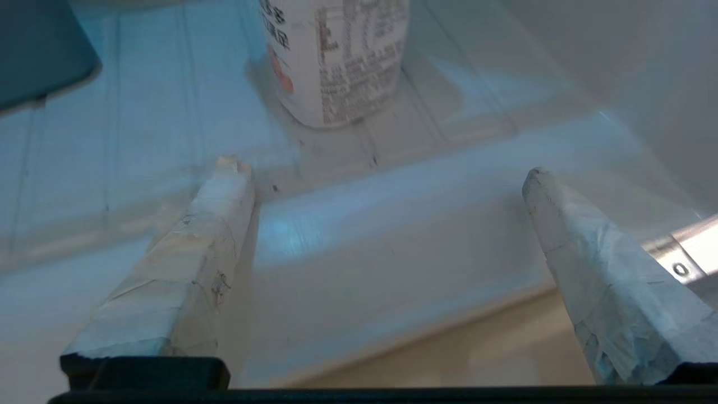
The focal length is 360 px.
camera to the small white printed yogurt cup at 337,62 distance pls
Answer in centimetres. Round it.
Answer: Approximately 12 cm.
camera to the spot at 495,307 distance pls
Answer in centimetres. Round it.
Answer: Approximately 11 cm.
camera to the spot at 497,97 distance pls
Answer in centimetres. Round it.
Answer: Approximately 15 cm.
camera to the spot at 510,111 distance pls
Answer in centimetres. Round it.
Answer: Approximately 15 cm.
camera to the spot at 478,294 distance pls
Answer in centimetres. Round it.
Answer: Approximately 11 cm.
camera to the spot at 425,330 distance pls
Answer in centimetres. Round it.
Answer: Approximately 11 cm.
